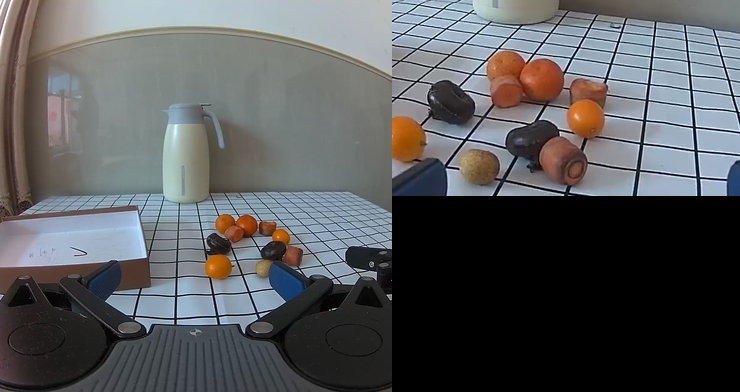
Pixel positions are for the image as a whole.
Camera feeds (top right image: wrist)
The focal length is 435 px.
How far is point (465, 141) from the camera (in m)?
0.35
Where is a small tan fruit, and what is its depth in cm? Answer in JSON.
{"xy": [480, 165], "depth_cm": 28.9}
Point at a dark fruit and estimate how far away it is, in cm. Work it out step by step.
Location: (531, 138)
Edges: (520, 158), (542, 119)
Apparent size = √((542 − 520)² + (158 − 119)²) = 45 px
Physical size ≈ 3.4 cm
Depth = focal length × physical size ÷ apparent size = 435 × 3.4 ÷ 45 = 32.9 cm
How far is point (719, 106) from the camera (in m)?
0.44
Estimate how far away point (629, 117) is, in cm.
40.8
